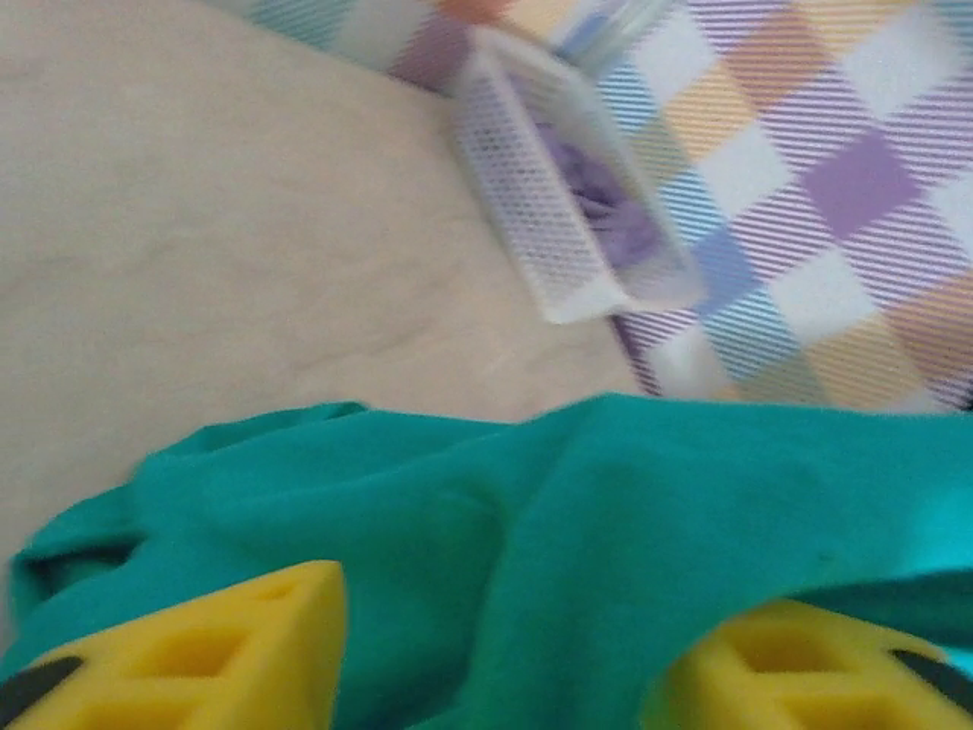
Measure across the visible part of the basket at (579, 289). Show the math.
True size ≈ 33.7 cm
Edge pixels: (480, 27), (630, 311)
Apparent size = √((630 - 480)² + (311 - 27)²) = 321 px
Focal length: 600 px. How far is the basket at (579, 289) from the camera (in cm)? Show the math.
Distance = focal length × true size / apparent size = 600 × 33.7 / 321 = 63.0 cm
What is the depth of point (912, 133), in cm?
60.5
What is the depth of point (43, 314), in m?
0.30
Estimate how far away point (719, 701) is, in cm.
5.9
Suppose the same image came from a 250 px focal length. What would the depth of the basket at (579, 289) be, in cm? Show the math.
Distance = focal length × true size / apparent size = 250 × 33.7 / 321 = 26.2 cm
